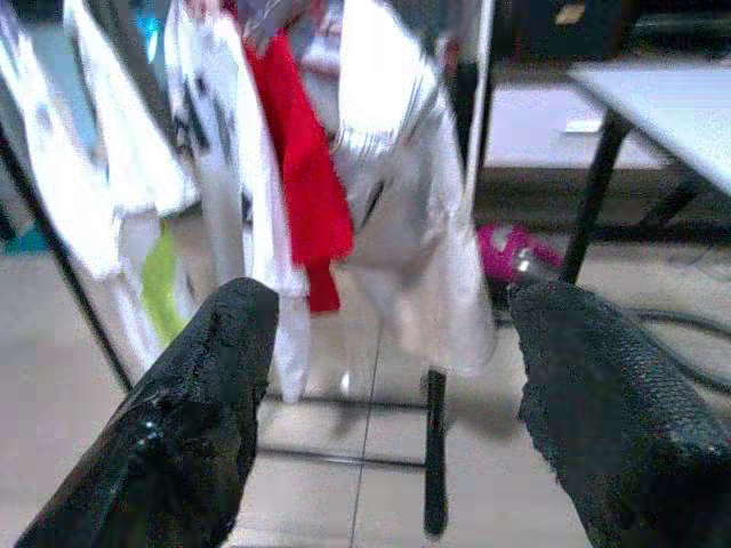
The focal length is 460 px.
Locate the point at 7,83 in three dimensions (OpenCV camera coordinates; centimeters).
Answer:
(-40.3, -21.0, 51.4)

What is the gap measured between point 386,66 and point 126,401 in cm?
45.6

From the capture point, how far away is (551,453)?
0.09 meters

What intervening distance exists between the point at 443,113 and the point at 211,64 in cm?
25.0

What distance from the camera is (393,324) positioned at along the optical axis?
28.03 inches

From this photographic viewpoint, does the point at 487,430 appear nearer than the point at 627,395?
No

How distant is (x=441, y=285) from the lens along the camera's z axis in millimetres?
615

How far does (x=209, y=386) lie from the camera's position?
65 mm

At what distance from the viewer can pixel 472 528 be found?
2.656 feet

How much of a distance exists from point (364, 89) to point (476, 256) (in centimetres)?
24.4

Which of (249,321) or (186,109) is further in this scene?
(186,109)

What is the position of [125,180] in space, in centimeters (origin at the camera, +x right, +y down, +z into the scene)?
(-27.4, -10.2, 52.1)

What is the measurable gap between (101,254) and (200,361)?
596mm

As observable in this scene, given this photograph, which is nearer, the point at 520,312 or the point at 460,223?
the point at 520,312

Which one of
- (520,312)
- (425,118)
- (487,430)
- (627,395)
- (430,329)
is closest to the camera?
(627,395)

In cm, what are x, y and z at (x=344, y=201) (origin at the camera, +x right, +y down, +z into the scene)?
(-2.3, -7.5, 50.6)

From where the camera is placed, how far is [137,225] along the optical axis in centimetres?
57.2

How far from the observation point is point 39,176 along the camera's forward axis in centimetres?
56.1

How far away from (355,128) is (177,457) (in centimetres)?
41.6

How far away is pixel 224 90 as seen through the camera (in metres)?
0.48

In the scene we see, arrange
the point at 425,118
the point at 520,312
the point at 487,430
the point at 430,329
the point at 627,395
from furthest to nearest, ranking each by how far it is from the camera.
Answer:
the point at 487,430
the point at 430,329
the point at 425,118
the point at 520,312
the point at 627,395

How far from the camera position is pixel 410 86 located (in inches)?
17.81

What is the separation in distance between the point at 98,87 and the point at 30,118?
0.435ft
